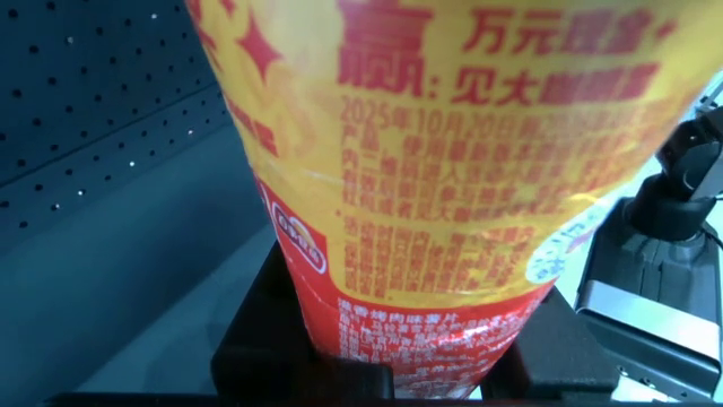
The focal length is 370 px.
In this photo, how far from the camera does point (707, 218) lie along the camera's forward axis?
20.26 inches

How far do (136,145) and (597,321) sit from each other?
0.552 meters

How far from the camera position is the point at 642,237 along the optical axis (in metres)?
0.507

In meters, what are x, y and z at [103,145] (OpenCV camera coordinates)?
(-0.235, -0.058, 0.334)

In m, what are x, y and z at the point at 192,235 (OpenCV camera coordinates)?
(-0.146, 0.024, 0.320)

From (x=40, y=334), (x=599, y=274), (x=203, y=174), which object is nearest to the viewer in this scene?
(x=40, y=334)

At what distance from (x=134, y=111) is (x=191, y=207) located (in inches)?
4.29

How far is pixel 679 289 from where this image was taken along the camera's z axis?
0.450 metres

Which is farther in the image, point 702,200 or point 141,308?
point 702,200

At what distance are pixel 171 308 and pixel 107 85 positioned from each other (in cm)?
20.4

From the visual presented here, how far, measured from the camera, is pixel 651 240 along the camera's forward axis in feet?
1.645

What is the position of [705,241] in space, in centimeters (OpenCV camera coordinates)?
(46.3, 4.4, 49.0)

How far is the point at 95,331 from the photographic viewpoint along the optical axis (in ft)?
0.829

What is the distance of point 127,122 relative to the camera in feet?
1.132

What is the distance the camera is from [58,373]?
23.1cm

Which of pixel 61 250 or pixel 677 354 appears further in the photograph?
pixel 677 354

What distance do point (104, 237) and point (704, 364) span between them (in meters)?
0.604

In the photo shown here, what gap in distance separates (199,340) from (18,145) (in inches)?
8.25

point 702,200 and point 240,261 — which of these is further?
point 702,200

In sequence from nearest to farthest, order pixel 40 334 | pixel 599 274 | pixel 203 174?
pixel 40 334, pixel 203 174, pixel 599 274

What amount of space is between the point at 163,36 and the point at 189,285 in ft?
0.762

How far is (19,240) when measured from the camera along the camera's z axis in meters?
0.295

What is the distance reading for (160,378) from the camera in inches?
9.33
